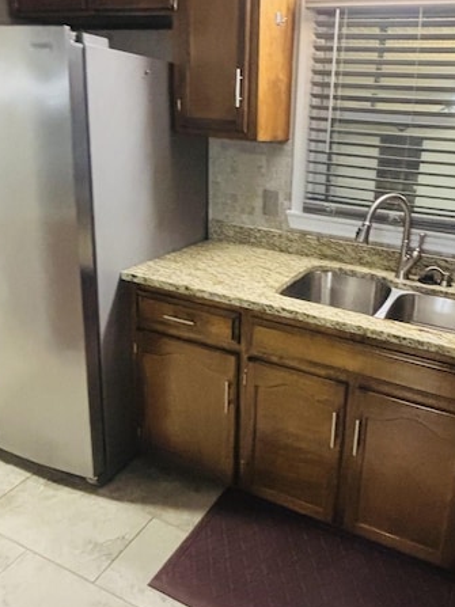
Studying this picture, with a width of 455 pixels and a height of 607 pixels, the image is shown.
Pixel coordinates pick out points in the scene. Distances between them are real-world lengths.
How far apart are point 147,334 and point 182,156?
799 millimetres

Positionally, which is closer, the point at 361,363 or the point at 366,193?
the point at 361,363

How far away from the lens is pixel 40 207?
5.93 feet

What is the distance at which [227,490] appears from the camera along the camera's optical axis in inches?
84.7

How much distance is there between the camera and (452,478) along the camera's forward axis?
4.98 ft

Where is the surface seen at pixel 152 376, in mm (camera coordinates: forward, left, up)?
(2125, 290, -289)

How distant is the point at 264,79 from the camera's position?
1.81 metres

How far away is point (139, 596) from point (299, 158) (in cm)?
177

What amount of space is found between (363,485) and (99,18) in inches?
88.7

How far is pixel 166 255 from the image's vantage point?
7.16ft

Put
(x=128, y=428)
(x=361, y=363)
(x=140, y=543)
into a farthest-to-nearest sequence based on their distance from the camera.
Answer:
(x=128, y=428) → (x=140, y=543) → (x=361, y=363)

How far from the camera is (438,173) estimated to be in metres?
1.86

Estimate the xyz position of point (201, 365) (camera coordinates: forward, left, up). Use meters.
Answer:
(1.96, 0.08, -0.23)

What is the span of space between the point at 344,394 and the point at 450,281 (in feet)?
2.23

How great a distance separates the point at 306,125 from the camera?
207 cm

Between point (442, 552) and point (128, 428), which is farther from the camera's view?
point (128, 428)

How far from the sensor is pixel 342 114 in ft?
6.57

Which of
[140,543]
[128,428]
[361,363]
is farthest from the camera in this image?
[128,428]

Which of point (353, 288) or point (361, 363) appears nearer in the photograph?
point (361, 363)

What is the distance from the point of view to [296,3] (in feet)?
6.24

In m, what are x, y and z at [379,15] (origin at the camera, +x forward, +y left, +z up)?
(1.78, -0.63, 1.20)

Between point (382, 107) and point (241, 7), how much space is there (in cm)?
71

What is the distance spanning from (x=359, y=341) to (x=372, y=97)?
3.62 ft
